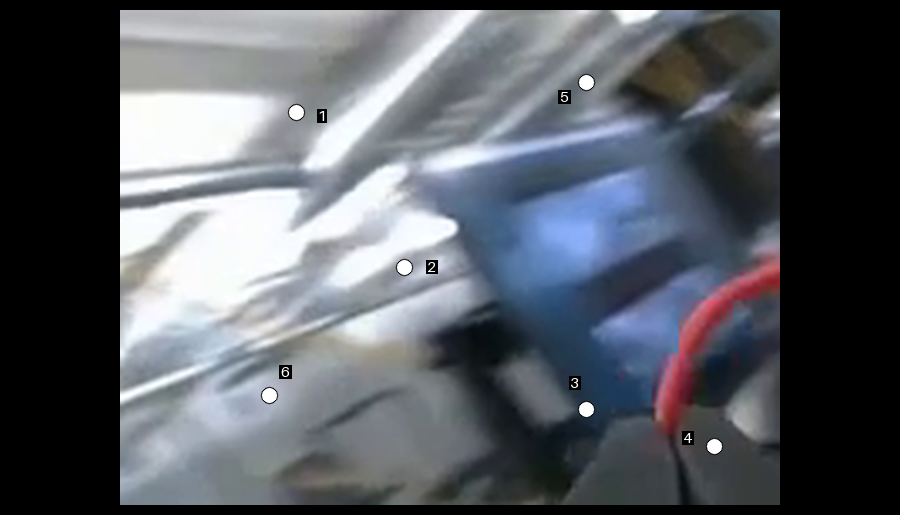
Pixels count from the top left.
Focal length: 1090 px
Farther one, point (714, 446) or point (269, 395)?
It would be point (269, 395).
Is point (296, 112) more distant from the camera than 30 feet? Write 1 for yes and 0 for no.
0
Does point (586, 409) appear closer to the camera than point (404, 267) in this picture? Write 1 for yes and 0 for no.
1
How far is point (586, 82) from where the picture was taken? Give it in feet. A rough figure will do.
It's 15 feet away.
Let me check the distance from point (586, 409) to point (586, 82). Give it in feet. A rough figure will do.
approx 12 feet
